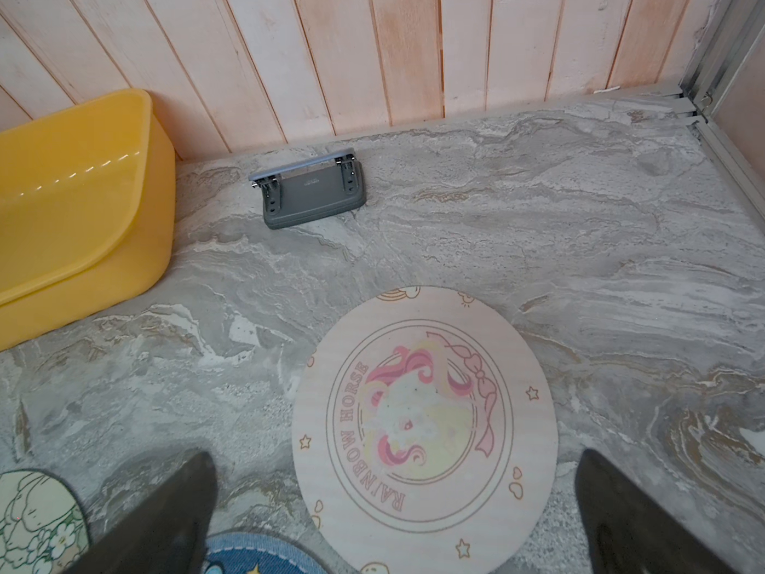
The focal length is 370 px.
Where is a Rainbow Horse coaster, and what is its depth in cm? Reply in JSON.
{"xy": [425, 437], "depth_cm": 24.7}
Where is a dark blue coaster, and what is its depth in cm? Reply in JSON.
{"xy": [257, 565], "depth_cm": 22.4}
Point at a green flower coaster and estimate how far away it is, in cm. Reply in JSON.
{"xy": [5, 535], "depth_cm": 25.8}
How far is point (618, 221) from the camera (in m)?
0.31
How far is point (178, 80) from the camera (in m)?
0.41
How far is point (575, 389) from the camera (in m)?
0.25
